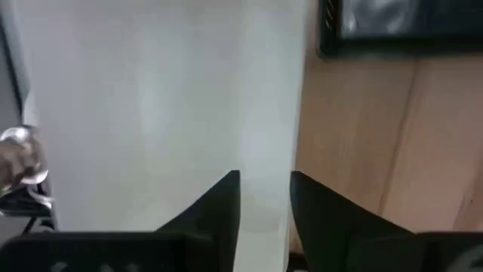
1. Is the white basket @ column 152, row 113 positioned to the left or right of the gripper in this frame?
left
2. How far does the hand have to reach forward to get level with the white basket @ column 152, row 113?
10.4 centimeters
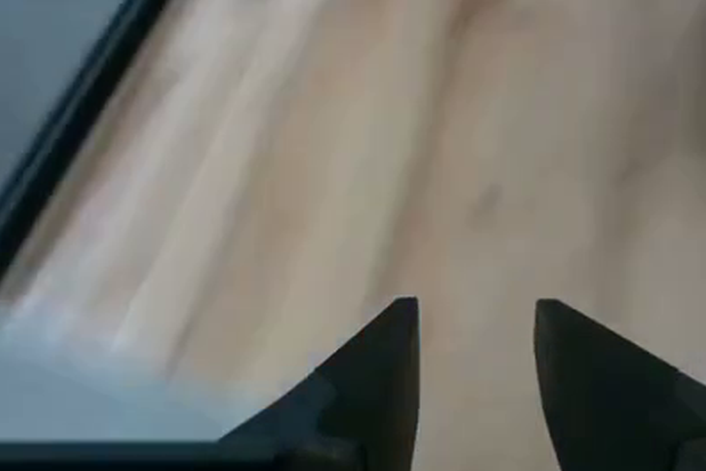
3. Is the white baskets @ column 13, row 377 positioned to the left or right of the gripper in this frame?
left
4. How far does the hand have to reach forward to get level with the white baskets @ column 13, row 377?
18.4 centimeters
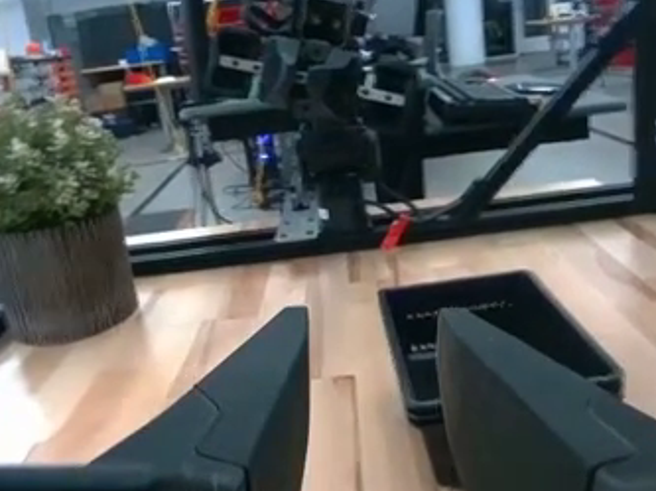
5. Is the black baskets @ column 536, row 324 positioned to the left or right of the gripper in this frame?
right
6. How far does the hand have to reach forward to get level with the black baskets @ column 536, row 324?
28.1 centimeters
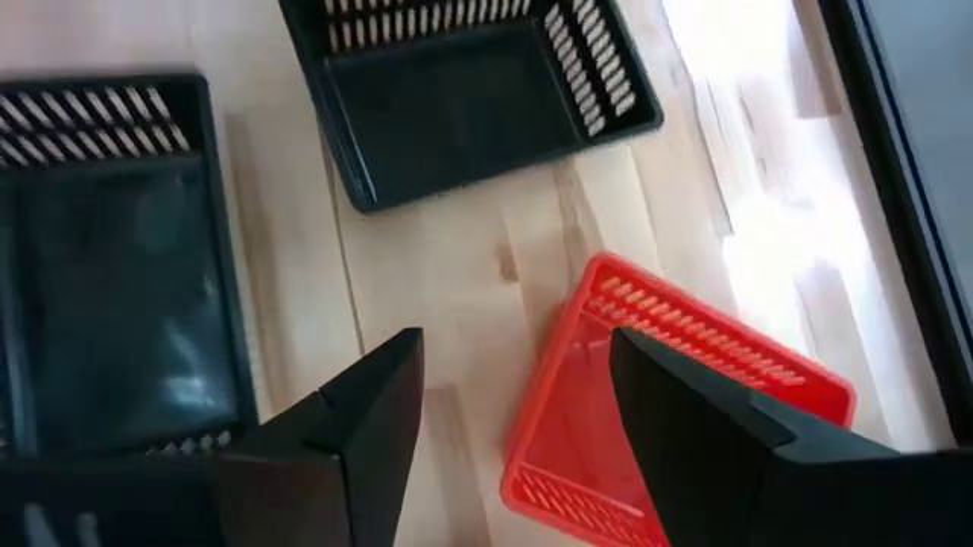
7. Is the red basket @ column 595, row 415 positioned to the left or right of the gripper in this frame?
right
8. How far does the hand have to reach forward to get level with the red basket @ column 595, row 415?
12.1 centimeters
